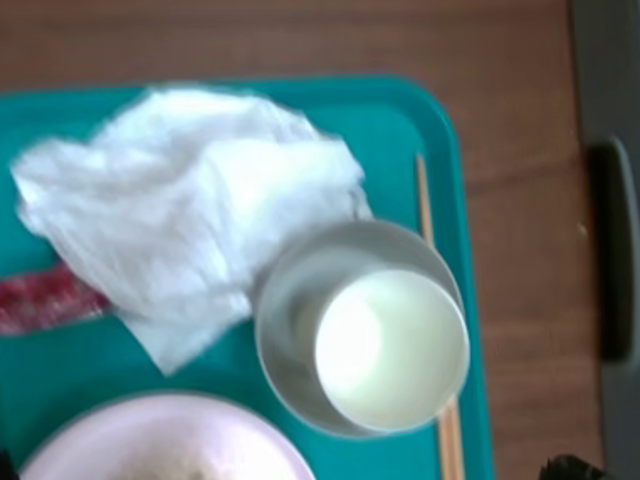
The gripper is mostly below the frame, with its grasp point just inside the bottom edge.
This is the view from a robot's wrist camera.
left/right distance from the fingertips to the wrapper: 0.132 m to the left
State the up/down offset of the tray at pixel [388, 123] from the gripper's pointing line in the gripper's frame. 0.011 m up
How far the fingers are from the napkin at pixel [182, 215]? about 0.236 m
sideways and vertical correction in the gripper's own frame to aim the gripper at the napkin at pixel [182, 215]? 0.056 m to the left, 0.031 m down
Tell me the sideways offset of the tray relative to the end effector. 0.068 m to the right
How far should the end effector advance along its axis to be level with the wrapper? about 0.190 m
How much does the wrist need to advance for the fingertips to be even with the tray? about 0.284 m
